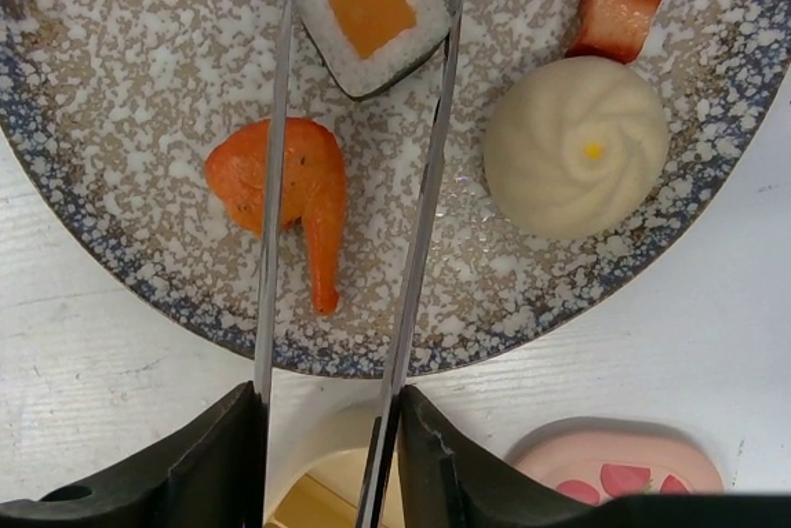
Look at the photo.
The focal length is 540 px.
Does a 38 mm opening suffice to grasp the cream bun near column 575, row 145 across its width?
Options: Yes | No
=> No
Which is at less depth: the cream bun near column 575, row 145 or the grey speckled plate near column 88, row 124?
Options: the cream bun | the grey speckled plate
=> the cream bun
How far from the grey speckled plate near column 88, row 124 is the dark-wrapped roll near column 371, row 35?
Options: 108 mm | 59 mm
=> 108 mm
